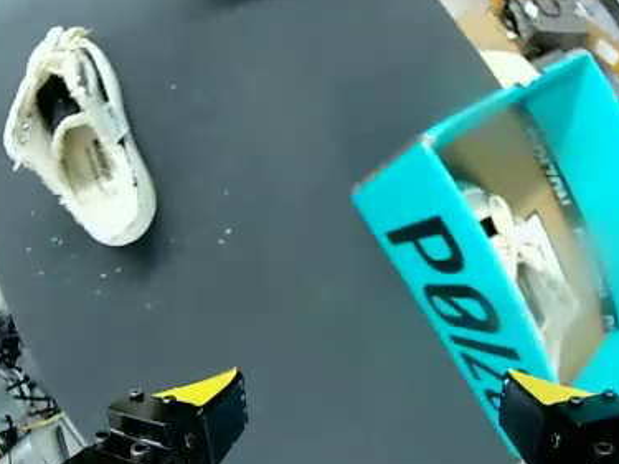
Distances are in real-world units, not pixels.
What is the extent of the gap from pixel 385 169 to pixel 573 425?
229 mm

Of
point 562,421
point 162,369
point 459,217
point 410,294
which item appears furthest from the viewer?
point 410,294

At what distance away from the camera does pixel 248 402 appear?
0.30 meters

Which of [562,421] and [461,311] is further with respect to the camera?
[461,311]

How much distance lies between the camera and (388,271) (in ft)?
1.13

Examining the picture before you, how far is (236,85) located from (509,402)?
0.36 metres

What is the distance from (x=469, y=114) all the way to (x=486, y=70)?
28.8 cm

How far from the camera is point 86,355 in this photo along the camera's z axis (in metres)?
0.28

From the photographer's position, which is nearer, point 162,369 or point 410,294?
point 162,369

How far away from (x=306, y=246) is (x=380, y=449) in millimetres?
229

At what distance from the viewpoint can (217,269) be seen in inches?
12.44

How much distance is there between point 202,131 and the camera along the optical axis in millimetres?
331

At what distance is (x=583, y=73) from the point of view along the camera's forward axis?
0.909ft

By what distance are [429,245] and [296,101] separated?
20.7 centimetres

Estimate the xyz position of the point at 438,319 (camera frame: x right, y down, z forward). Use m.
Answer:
(0.125, 0.086, 0.319)

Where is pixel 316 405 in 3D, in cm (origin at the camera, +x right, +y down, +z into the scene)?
(0.1, 16.8, 31.2)

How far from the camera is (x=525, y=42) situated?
3.932ft

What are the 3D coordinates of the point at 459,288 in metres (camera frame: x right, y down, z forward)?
(0.115, 0.043, 0.249)

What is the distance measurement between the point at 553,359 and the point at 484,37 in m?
1.55

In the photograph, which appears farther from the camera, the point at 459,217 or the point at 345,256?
the point at 345,256

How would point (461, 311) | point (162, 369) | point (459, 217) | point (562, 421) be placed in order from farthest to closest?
point (162, 369), point (461, 311), point (459, 217), point (562, 421)

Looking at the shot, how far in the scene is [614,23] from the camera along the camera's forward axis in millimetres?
1200

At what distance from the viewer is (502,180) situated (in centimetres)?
38.3
